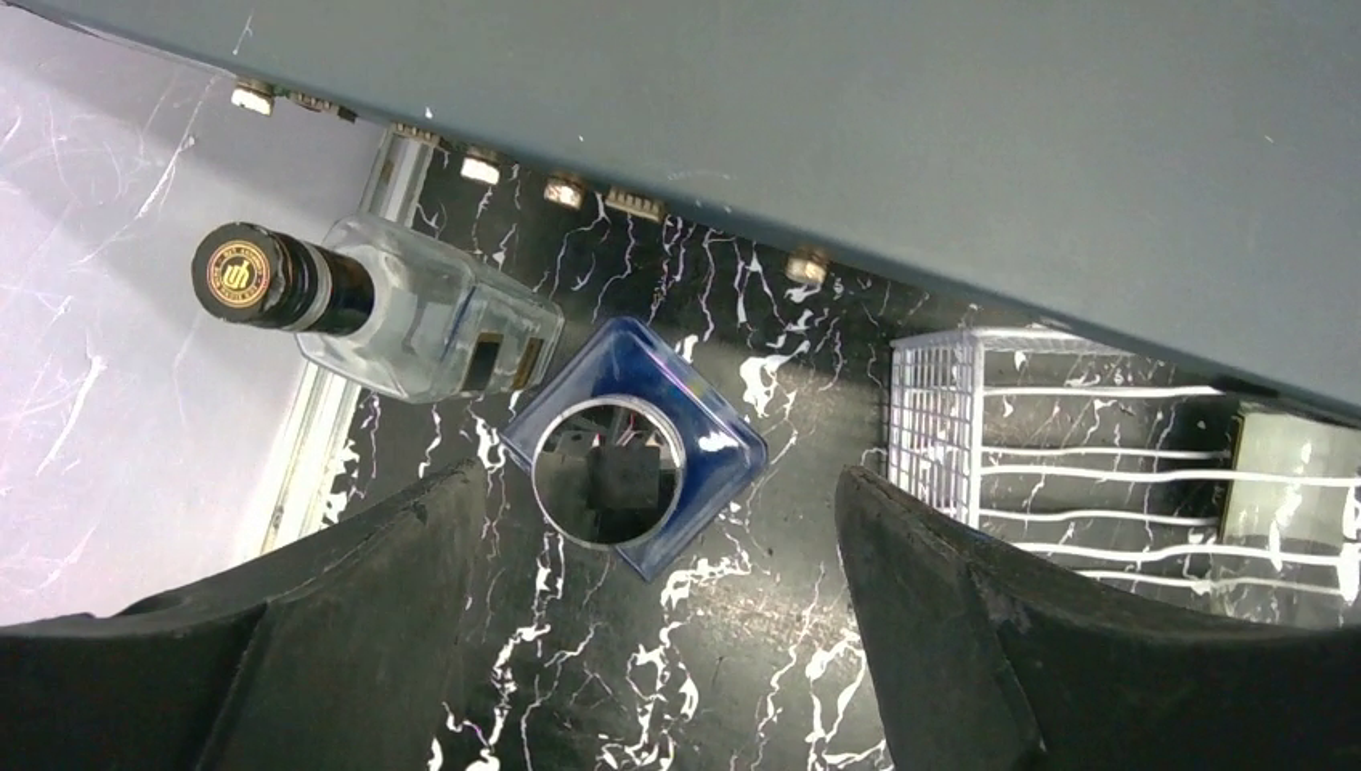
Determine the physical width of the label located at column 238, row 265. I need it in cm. 1.7 cm
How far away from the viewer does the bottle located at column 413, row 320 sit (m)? 0.268 m
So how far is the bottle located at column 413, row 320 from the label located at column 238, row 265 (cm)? 8.0 cm
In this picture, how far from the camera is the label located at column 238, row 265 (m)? 0.190 m
